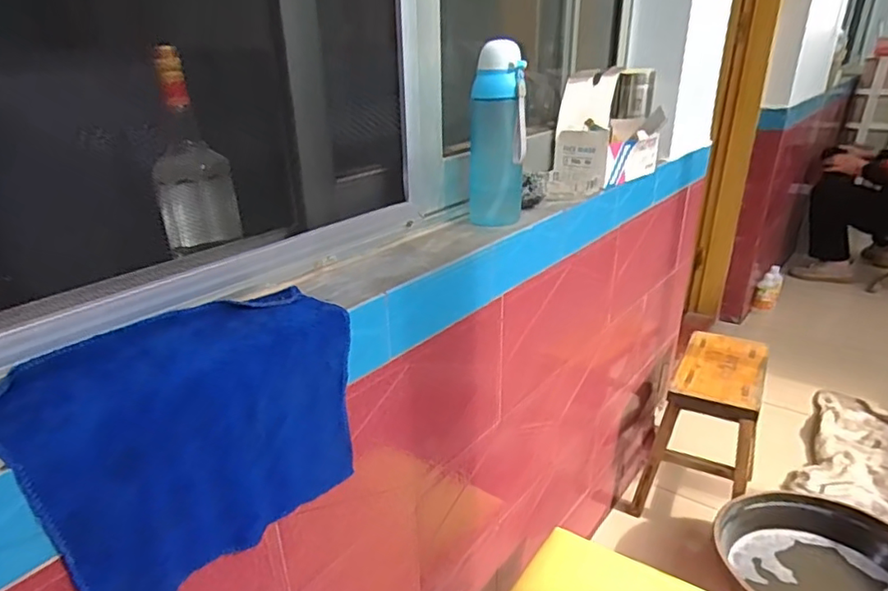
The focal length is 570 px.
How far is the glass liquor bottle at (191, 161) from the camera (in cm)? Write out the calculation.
Endpoints: (161, 43), (208, 248)
Actual size ≈ 22.6 cm
Size in pixels = √((208 − 161)² + (248 − 43)²) = 210 px
Distance from the camera = focal length × actual size ÷ size in pixels = 570 × 22.6 ÷ 210 = 61.3 cm
